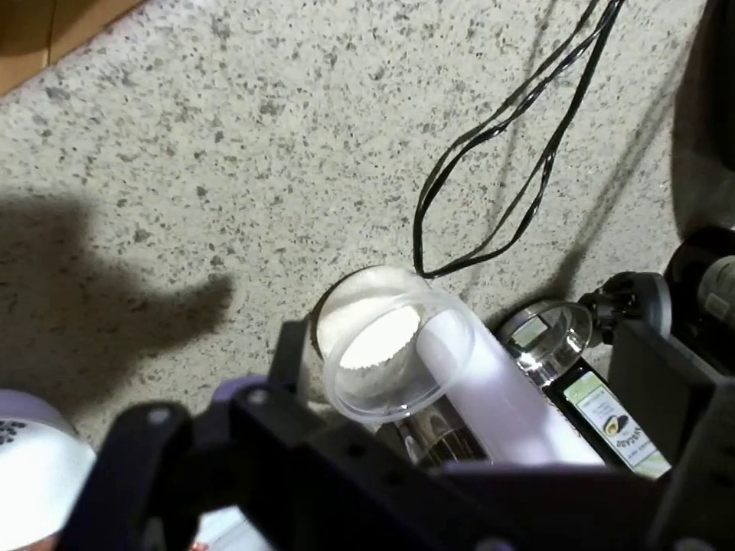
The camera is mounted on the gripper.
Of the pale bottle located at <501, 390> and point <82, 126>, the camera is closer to point <82, 126>.
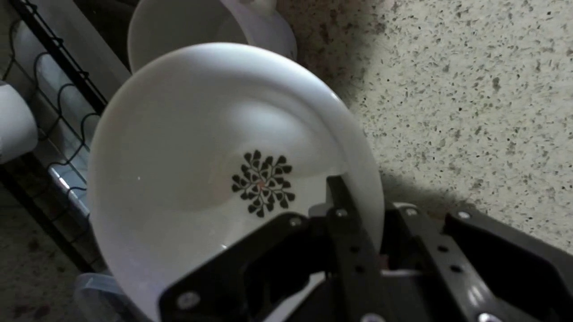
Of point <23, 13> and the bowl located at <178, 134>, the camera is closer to the bowl located at <178, 134>.
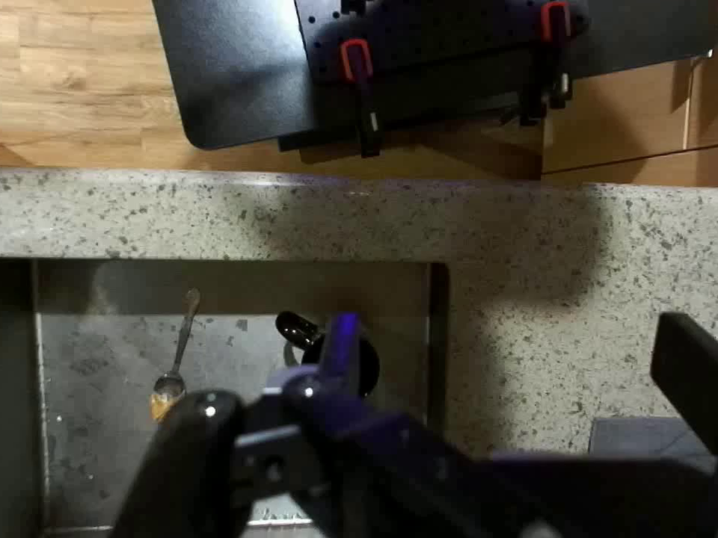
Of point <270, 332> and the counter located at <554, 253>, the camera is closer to the counter located at <554, 253>.
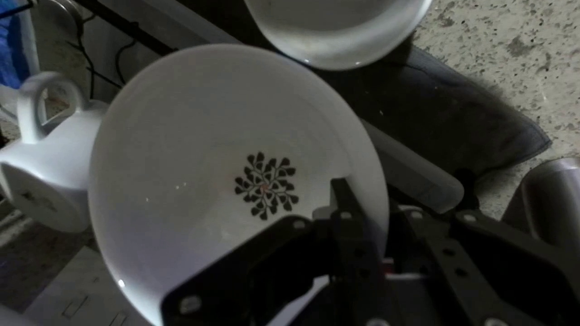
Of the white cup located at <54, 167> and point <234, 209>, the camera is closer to point <234, 209>.
